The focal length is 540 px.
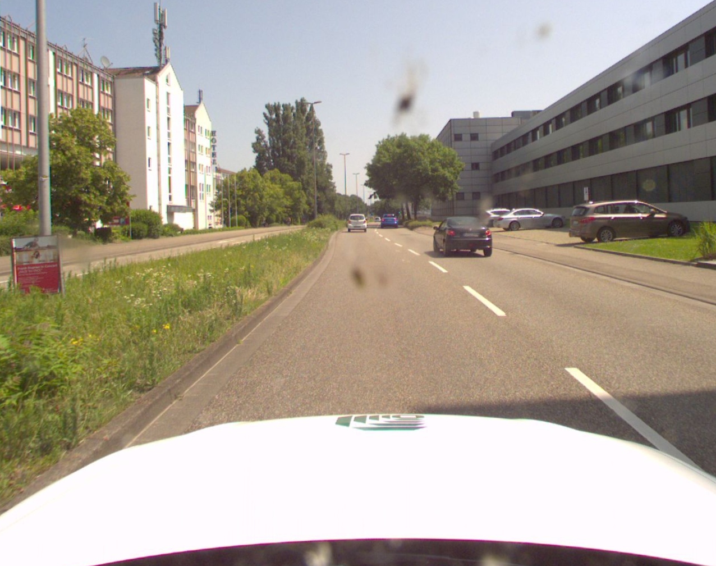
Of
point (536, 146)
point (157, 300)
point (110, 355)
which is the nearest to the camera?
point (110, 355)

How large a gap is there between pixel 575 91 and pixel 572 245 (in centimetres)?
2906

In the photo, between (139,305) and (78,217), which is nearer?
(139,305)

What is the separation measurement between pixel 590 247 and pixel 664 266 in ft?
20.9

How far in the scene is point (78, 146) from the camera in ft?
112

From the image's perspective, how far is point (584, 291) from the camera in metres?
10.4

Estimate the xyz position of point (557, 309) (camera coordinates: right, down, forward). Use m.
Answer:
(3.10, 0.38, 8.47)

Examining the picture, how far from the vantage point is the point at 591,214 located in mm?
20474

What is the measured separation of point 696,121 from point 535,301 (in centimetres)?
2563

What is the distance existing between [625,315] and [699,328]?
1.09 m

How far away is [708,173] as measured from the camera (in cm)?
2754

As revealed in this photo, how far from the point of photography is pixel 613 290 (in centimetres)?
1043

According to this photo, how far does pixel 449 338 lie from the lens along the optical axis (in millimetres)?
6748

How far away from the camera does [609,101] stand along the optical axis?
38.4m

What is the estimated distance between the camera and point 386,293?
35.0ft

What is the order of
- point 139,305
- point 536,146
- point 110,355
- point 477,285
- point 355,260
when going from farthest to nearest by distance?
point 536,146
point 355,260
point 477,285
point 139,305
point 110,355

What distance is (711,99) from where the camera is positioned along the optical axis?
1050 inches

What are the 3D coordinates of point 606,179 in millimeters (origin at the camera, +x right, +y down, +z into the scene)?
(18893, -7778, 40058)

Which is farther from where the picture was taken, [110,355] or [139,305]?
[139,305]

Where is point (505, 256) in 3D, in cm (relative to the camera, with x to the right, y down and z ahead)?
(510, -92, 1862)

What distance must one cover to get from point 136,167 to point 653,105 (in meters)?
47.7

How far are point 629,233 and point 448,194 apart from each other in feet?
160

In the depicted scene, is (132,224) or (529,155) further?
(529,155)
